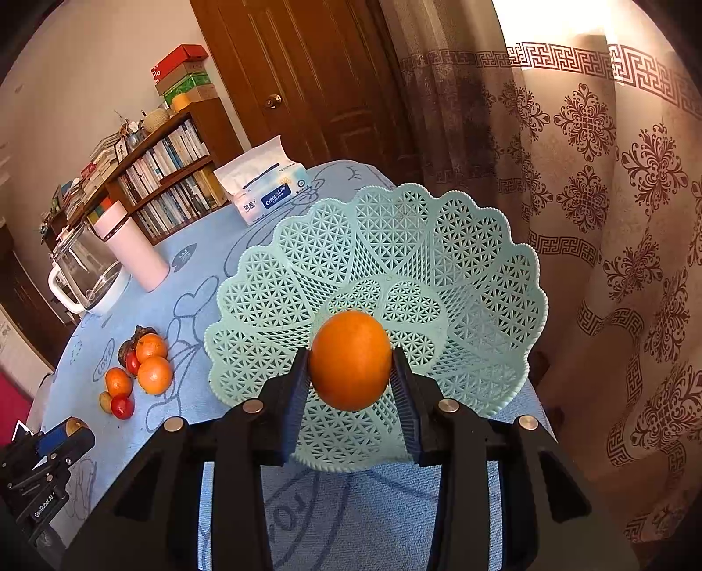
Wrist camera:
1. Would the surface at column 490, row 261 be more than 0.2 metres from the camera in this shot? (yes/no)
No.
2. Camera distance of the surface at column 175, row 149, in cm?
97.2
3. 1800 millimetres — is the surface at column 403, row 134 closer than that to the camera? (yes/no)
Yes.
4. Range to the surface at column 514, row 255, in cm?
14.2
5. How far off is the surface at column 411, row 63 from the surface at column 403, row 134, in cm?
45.8
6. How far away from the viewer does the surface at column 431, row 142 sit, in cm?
75.0
